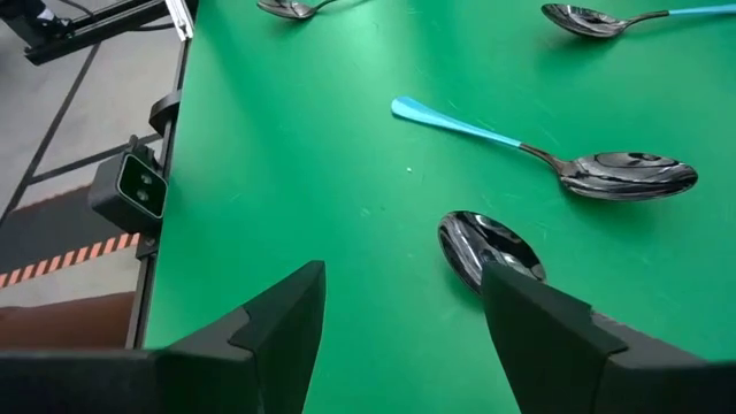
The camera sees the spot at pixel (484, 183) at a depth of 24.2 cm.
Measured from the camera, the farther of the spoon bowl located at (489, 246) and the spot at pixel (33, 259) is the spot at pixel (33, 259).
The spot at pixel (76, 225) appears at a camera distance of 160.3 cm.
The depth of the spot at pixel (375, 31) is 38.1 cm.
Subtracting the depth of the spot at pixel (510, 355) from that of the spot at pixel (156, 207) gives 20.1 cm.
The estimated depth of the spot at pixel (660, 276) from the camera is 18.4 cm.
